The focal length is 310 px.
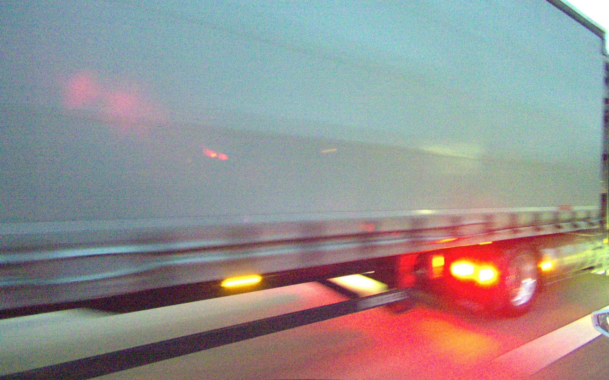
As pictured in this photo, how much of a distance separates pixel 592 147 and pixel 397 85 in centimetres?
445

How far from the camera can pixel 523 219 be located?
3.74 m

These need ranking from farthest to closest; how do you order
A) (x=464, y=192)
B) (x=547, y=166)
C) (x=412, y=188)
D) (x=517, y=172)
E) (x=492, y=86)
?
(x=547, y=166) → (x=517, y=172) → (x=492, y=86) → (x=464, y=192) → (x=412, y=188)

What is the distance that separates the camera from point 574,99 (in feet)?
15.1

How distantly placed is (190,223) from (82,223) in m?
0.49

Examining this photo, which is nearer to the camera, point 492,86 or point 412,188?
point 412,188

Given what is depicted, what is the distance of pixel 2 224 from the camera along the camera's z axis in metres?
1.36

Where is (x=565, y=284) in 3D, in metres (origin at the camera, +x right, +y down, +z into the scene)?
(4.31, 1.48, 5.20)

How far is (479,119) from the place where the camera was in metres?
3.28

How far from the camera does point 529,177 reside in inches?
152

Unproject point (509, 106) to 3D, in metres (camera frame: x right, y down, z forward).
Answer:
(2.29, -0.93, 3.53)

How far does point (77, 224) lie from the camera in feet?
4.91

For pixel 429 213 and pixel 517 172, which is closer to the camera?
pixel 429 213

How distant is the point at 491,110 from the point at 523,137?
31.5 inches

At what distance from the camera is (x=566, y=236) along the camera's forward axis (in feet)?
16.0

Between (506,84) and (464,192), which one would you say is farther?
(506,84)

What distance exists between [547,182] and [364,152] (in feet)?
10.3

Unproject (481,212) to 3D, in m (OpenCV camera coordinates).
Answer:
(1.86, 0.21, 3.34)

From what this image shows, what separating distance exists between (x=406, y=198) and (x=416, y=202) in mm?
90

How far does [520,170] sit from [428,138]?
1681 millimetres

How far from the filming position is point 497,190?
11.1 ft

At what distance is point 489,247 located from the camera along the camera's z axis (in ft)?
12.8

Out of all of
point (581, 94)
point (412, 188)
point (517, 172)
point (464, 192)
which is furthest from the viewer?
point (581, 94)
